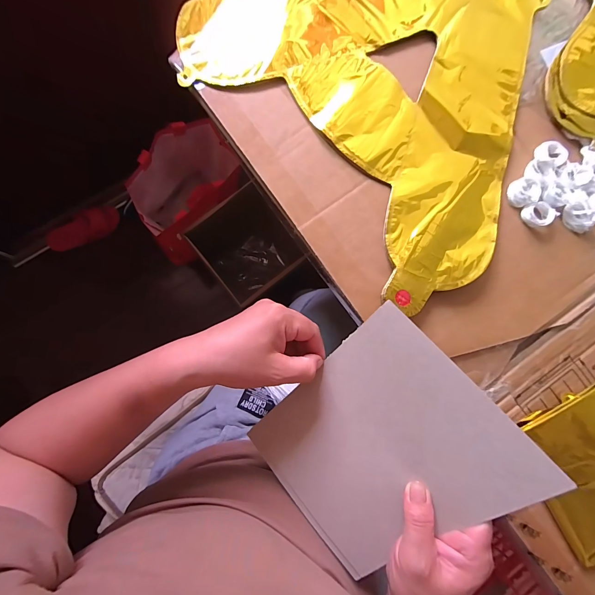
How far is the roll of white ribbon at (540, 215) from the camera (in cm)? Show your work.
Opposite edges: (519, 215), (557, 215)
Real size ≈ 3.8 cm
Size in the image = 557 - 519 = 38 px
Focal length ≈ 310 px
Distance from the camera = focal length * real size / size in the image = 310 * 3.8 / 38 = 31.0 cm
